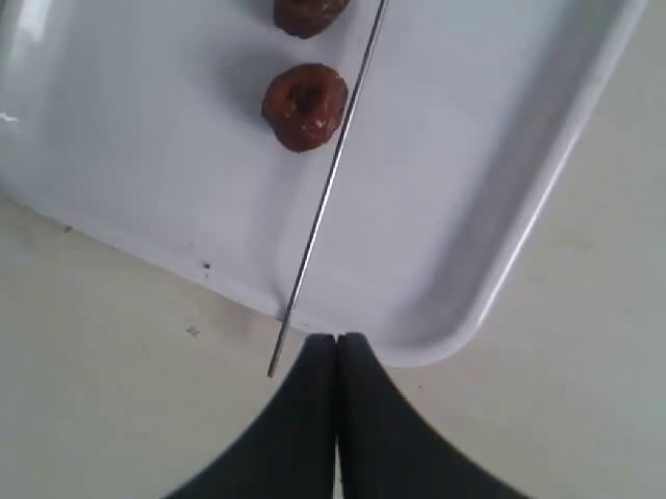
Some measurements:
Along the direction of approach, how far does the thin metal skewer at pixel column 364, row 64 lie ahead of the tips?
Estimated 0.083 m.
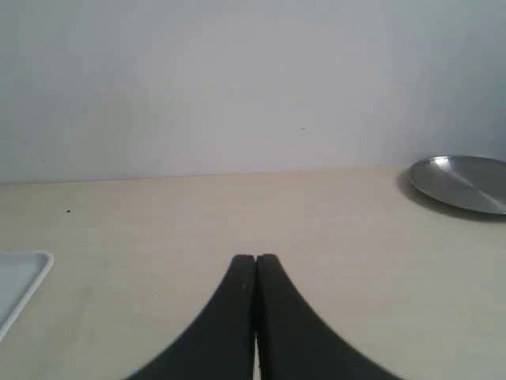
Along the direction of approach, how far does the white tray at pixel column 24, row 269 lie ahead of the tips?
Estimated 0.296 m.
